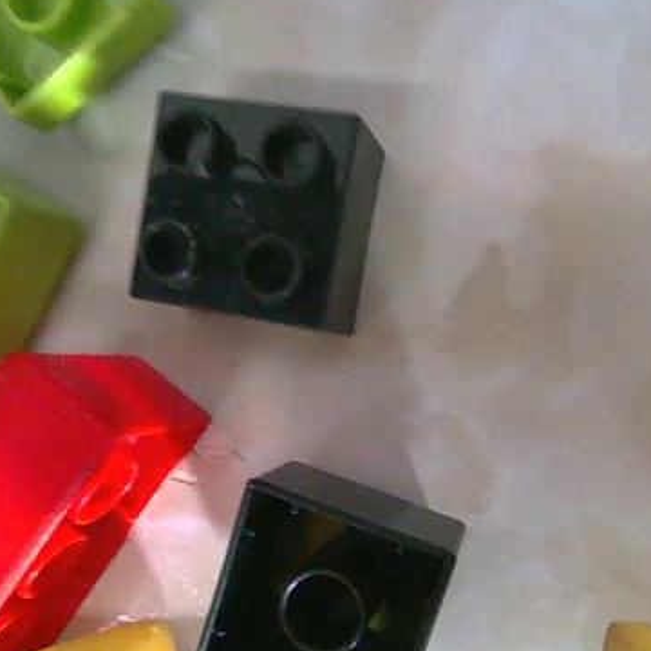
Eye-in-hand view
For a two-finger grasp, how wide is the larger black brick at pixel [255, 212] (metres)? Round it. 0.03 metres
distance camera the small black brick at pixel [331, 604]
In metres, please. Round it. 0.11 metres
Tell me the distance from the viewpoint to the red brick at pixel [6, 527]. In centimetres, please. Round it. 10 centimetres
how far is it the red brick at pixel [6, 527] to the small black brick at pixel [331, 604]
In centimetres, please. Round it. 5 centimetres
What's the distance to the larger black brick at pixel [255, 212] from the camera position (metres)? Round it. 0.10 metres
